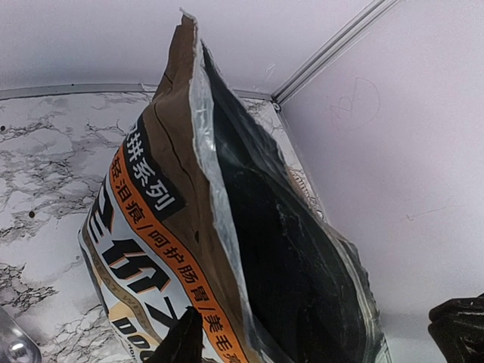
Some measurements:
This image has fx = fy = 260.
> Is the pointing axis of your fingers within 20 mm of the bag at (160, 262)?
No
> Determine the axial distance between the fingertips and the bag at (160, 262). (Unit: millimeters) Tell me briefly.
28 mm more.
